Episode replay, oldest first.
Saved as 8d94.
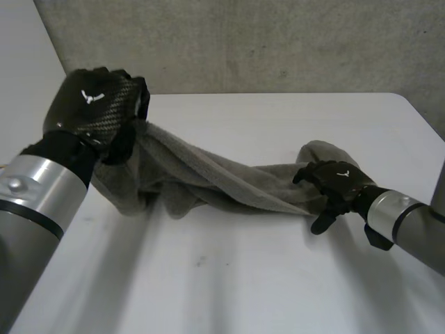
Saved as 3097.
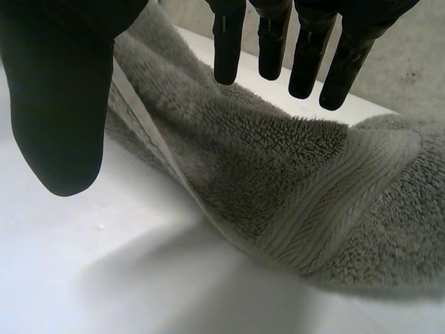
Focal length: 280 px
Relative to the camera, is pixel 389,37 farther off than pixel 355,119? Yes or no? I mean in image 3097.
Yes
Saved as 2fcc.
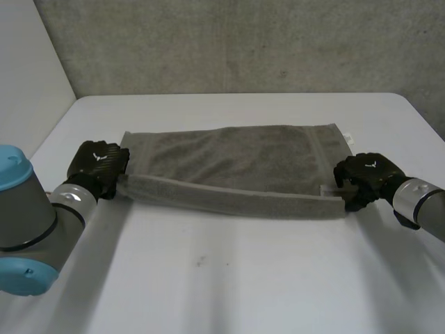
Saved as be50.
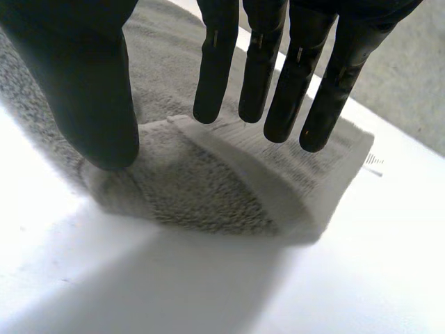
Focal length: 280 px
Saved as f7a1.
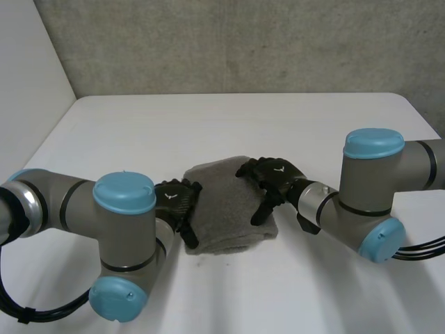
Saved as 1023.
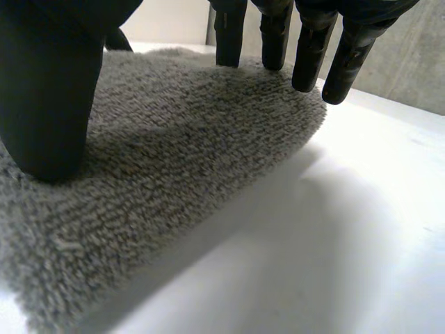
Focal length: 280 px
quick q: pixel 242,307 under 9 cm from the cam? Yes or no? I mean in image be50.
No
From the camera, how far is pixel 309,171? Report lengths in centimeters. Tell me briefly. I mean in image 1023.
I'd say 20.8 cm.
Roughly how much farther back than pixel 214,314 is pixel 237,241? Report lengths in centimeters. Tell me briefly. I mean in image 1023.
Around 3.4 cm, I think.
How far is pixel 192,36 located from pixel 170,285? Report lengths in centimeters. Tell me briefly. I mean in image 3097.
Approximately 78.2 cm.
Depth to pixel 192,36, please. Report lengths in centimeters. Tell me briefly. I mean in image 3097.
Depth: 81.5 cm.
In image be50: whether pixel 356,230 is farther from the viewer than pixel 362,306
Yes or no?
Yes
